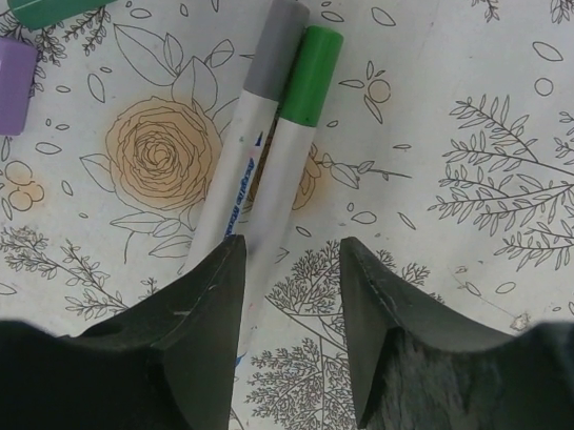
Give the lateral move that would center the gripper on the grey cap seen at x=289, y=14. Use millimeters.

That's 1 mm to the left.

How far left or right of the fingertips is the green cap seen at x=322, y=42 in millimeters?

Roughly 9 mm to the right.

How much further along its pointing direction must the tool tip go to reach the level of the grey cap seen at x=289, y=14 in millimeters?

Looks like 51 mm.

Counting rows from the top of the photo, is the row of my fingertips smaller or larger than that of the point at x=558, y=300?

The row number is smaller for the fingertips.

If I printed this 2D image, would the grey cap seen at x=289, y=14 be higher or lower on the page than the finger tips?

In the 2D image, the grey cap seen at x=289, y=14 appears higher than the finger tips.

